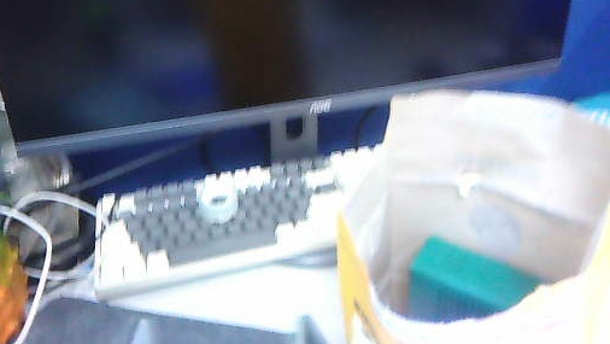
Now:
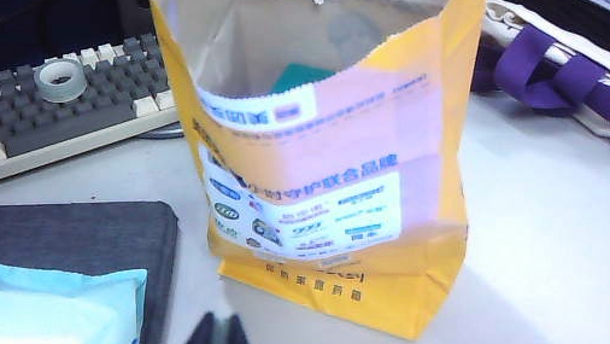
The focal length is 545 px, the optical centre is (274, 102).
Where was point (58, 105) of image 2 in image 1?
[214, 224]
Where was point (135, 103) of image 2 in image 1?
[277, 230]
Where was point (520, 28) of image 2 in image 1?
out of view
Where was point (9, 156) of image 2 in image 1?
[171, 265]
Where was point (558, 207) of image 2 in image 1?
out of view
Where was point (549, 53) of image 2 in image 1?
out of view
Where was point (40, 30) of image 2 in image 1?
[203, 150]
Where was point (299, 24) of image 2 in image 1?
[444, 208]
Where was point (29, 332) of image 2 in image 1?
out of view
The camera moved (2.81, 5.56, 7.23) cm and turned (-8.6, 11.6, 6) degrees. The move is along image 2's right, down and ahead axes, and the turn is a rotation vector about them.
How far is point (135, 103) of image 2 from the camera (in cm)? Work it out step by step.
In image 1: (277, 230)
Lens distortion: small
With the camera's turn undone = (277, 230) rotated by (8.6, -11.6, -6) degrees = (176, 152)
Disparity in y = 152 - 103 = 49 px
Pixels from centre = 152 - 102 = 50 px
Depth = (focal length · move down - pixels from centre · move ahead) / disparity = (545 · 5.56 - 50 · 7.23) / 49 = (3030.2 - 361.5) / 49 = 2668.7 / 49 = 54.5 cm
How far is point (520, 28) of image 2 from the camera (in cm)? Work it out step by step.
In image 1: out of view, so can't triangulate
Estimated depth ≈ 56.3 cm
